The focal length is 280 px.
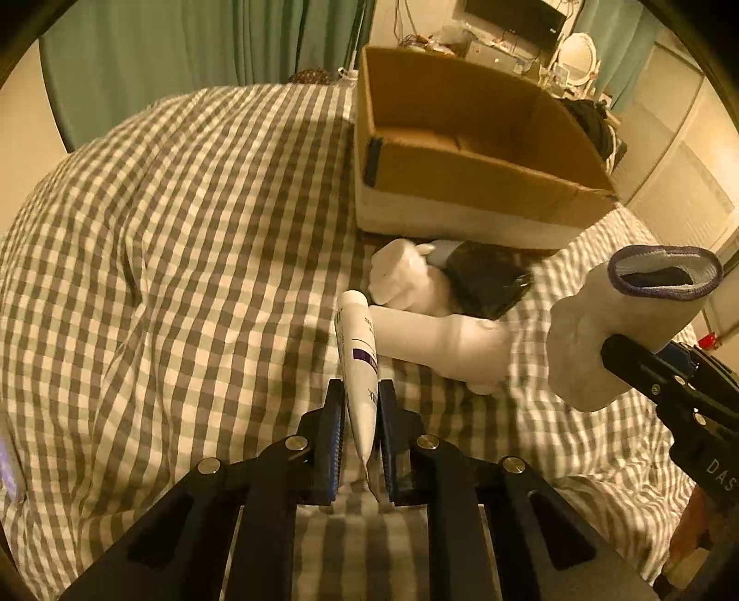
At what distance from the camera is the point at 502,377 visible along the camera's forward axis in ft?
0.455

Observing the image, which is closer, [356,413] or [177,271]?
[356,413]

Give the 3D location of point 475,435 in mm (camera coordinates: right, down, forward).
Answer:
(65, 69, 142)

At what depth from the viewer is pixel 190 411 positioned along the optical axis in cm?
12.4

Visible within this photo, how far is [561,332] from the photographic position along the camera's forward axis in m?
0.110

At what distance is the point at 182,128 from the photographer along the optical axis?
187 mm

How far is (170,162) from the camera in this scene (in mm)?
172

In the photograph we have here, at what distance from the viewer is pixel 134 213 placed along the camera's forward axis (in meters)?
0.146

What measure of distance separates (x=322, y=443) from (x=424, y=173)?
0.125 meters

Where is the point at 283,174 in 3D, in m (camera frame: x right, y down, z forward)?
(-0.061, -0.111, 0.200)

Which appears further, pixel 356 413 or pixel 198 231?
pixel 198 231

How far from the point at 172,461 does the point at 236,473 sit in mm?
84

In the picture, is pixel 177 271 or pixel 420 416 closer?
pixel 420 416

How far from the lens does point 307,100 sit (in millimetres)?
244

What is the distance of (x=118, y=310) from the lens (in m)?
0.137

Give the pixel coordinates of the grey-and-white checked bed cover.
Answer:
(185, 278)

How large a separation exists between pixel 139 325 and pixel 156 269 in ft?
0.148

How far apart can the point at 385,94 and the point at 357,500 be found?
30.8cm
